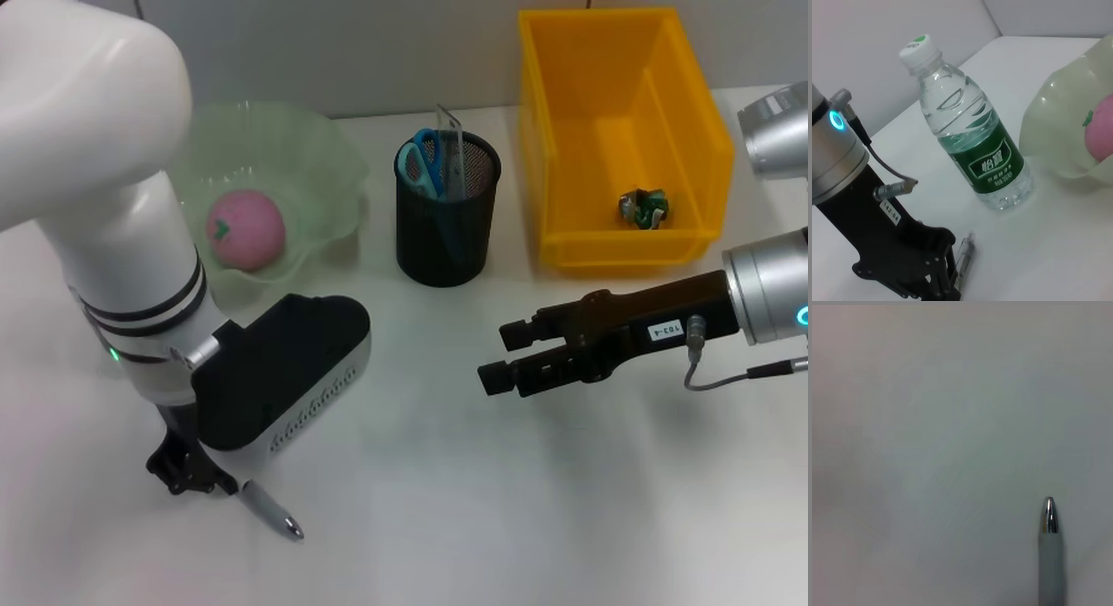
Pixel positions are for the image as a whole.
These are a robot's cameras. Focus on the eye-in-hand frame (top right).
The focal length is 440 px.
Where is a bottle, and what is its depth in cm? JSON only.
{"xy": [972, 142], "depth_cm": 38.8}
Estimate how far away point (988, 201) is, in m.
0.431
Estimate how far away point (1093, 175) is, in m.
0.342
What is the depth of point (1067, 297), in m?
0.323
